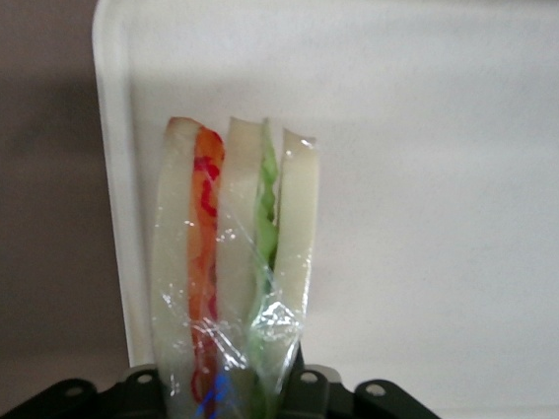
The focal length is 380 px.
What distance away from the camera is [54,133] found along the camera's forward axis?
0.168 metres

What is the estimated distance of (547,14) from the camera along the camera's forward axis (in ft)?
0.569

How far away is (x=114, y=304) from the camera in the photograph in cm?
20.3

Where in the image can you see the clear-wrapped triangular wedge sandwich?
[234,279]

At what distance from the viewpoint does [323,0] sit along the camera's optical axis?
160 mm

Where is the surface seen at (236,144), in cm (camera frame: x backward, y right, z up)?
(-12.7, -1.4, 2.1)

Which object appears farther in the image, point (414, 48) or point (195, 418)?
point (414, 48)

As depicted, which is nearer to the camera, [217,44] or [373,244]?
[217,44]

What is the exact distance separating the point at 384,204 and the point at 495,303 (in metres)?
0.102

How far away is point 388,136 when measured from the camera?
185 mm

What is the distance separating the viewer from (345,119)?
0.180 meters

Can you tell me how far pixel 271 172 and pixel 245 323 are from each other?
1.89 inches

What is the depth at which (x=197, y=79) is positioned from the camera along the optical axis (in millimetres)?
165

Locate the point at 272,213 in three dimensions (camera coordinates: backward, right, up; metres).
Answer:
(-0.120, -0.002, -0.001)

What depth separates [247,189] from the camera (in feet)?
0.381

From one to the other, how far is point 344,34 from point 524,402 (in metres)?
0.274

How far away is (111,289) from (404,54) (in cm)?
18.4
